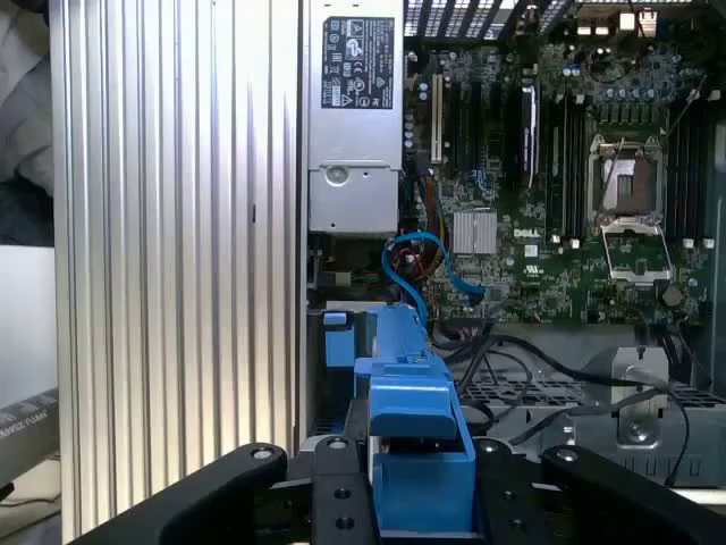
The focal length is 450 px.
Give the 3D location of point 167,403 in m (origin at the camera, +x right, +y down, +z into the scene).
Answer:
(-0.212, 0.136, 0.485)

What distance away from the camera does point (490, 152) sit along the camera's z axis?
457 millimetres

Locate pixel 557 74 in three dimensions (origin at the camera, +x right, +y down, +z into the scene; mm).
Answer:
(196, -205, 446)

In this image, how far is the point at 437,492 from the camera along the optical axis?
100mm

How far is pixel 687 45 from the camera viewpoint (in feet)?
1.494

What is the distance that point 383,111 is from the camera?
0.314m

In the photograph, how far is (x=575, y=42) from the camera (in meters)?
0.445

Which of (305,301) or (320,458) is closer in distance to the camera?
(320,458)

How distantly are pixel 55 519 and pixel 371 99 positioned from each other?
0.719m

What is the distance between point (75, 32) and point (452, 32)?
40.0 cm

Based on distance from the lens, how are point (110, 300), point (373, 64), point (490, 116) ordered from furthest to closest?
1. point (110, 300)
2. point (490, 116)
3. point (373, 64)

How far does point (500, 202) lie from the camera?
0.460 meters

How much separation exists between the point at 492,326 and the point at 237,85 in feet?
1.228

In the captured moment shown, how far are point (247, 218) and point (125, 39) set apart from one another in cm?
23.3

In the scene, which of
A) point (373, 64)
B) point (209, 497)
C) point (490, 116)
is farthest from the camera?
point (490, 116)

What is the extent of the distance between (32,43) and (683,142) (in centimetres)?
71.0

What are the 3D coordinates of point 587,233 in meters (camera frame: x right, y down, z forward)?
(0.231, -0.047, 0.459)

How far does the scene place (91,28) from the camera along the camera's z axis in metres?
0.477

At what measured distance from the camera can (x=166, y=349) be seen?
1.588 ft

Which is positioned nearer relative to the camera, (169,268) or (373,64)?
(373,64)

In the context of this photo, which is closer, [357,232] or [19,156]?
[357,232]

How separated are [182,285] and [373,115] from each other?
0.291m

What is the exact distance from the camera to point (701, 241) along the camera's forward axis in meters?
0.455
